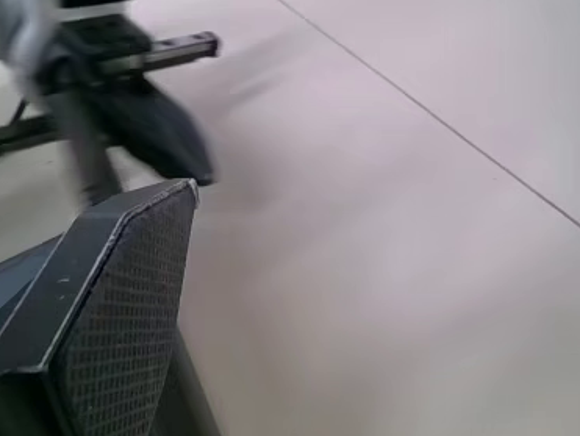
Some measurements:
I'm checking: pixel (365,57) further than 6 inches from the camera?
yep
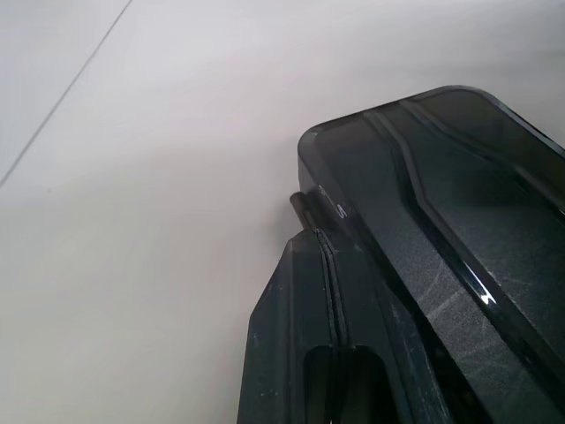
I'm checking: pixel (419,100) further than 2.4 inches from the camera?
yep
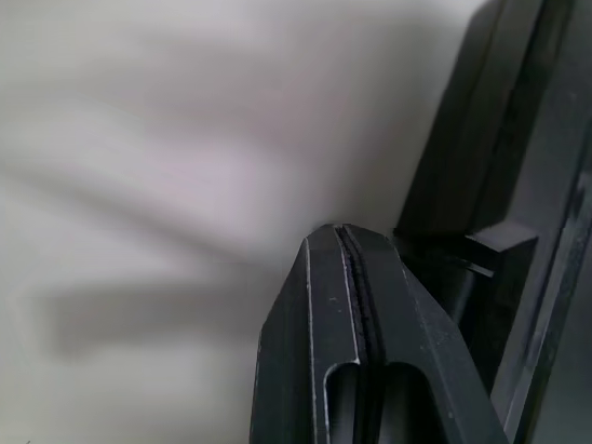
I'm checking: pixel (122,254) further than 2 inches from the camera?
yep
